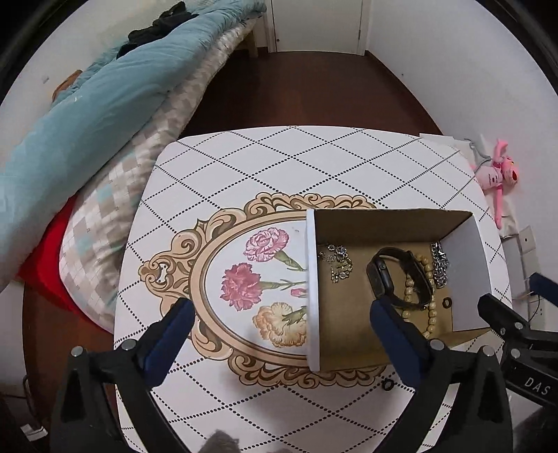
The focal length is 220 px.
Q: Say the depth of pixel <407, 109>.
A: 102.3 cm
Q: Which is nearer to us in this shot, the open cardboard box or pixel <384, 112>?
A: The open cardboard box
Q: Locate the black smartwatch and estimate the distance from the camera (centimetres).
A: <397, 275>, 20.2 cm
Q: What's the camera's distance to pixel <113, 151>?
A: 27.5 cm
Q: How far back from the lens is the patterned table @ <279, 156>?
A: 27.9 cm
